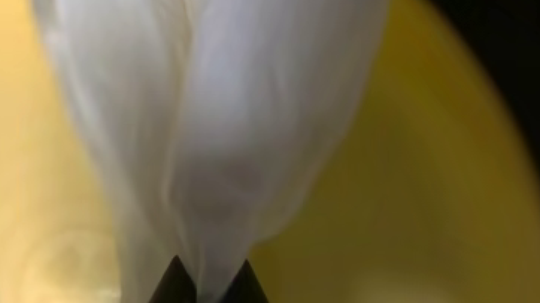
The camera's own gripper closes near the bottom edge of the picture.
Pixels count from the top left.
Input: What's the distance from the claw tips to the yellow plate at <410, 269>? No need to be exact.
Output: 5cm.
